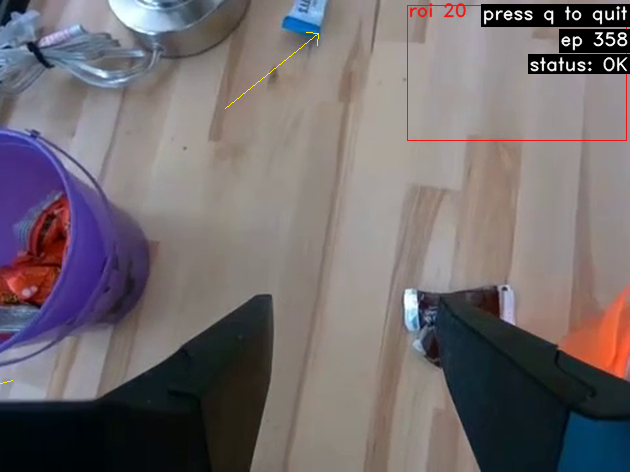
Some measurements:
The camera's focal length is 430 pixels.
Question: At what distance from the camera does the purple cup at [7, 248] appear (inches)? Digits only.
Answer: 13.3

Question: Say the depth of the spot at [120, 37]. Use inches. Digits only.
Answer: 16.2

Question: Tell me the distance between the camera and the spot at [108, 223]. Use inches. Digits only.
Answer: 11.3

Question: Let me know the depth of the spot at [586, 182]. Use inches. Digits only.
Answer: 12.7

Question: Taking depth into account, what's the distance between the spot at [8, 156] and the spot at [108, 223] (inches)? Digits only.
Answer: 3.4

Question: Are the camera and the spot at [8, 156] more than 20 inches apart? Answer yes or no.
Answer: No.

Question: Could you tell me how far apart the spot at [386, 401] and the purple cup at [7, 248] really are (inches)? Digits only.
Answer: 12.6

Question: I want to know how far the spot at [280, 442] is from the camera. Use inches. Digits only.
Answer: 12.4

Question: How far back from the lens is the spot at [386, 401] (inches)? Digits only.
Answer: 12.2

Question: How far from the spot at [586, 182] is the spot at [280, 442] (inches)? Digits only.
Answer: 12.0

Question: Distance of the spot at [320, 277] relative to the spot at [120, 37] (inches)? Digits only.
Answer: 12.1

